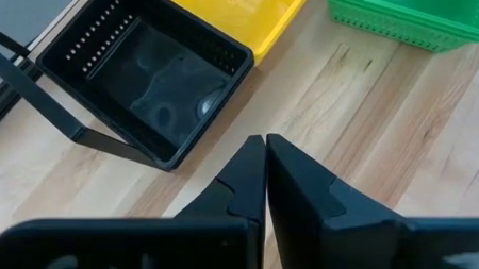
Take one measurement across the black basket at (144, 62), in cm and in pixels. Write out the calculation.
True span ~ 11.5 cm
Opposite edges: (101, 120), (187, 11)
Span in the image = sqrt((187 - 101)**2 + (120 - 11)**2) = 139 px
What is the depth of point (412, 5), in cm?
38.8
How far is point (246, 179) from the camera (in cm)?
7.4
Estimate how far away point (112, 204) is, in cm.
35.9
